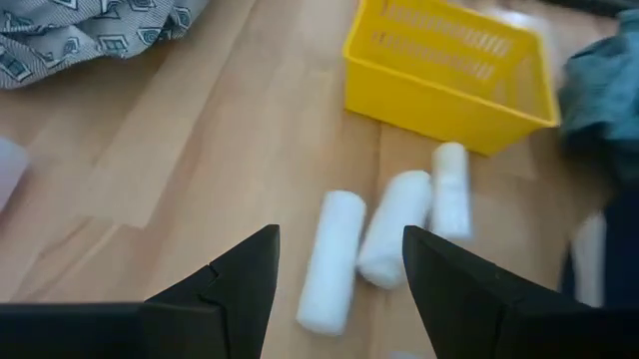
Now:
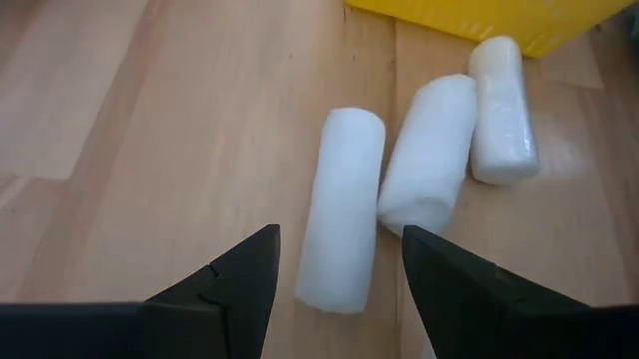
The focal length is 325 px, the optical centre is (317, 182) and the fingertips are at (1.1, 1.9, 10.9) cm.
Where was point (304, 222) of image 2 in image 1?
[305, 268]
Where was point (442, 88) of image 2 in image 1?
[406, 180]
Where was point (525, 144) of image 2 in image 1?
[464, 222]
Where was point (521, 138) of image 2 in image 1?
[462, 218]
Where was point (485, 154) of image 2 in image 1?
[436, 228]
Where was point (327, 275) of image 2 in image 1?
[319, 306]
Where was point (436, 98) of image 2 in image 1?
[401, 187]
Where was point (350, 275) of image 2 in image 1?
[335, 307]
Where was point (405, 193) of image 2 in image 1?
[375, 252]
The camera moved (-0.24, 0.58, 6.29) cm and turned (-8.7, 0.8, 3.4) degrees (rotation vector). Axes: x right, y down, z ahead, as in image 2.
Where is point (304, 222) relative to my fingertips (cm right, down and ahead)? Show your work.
Match in image 1: (305, 268)
Lens distortion: small
Corrected for the turn = (305, 268) rotated by (8.7, -0.8, -3.4) degrees = (304, 218)
Disparity in y = 218 − 222 = -4 px, too small to triangulate
Estimated depth ≈ 13.8 cm
Right of the camera = (x − centre x) × depth ÷ focal length = (304 − 317) × 13.8 ÷ 325 = -0.6 cm
Down from the camera = (y − centre y) × depth ÷ focal length = (222 − 182) × 13.8 ÷ 325 = 1.7 cm
From the fingertips = (right, down, depth) − fingertips = (-0.6, 1.7, 13.8) − (1.1, 1.9, 10.9) = (-1.7, -0.2, 2.9) cm
Would closing now pinch that exact spot? no
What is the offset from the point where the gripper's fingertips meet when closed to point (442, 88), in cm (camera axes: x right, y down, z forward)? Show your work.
Match in image 1: (406, 180)
Lens distortion: small
Corrected for the turn = (406, 180) rotated by (8.7, -0.8, -3.4) degrees = (401, 125)
Disparity in x = 401 − 442 = -41 px
Pixels from centre = 401 − 317 = 84 px
Depth = (focal length × move right − pixels from centre × move ahead) ÷ disparity = (325 × (-0.24) − 84 × 6.29) ÷ (-41) = (-78 − 528.36) ÷ (-41) = -606.36 ÷ (-41) = 14.8 cm
Right of the camera = (x − centre x) × depth ÷ focal length = (442 − 317) × 14.8 ÷ 325 = 5.7 cm
Down from the camera = (y − centre y) × depth ÷ focal length = (88 − 182) × 14.8 ÷ 325 = -4.3 cm
From the fingertips = (right, down, depth) − fingertips = (5.7, -4.3, 14.8) − (1.1, 1.9, 10.9) = (4.6, -6.2, 3.9) cm
Would closing now pinch that exact spot? no
